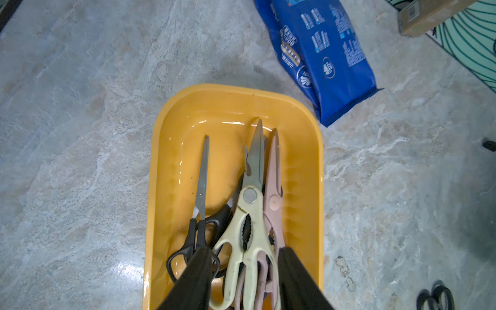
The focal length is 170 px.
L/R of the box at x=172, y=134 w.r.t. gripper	left
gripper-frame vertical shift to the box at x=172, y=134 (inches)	up: 1.1
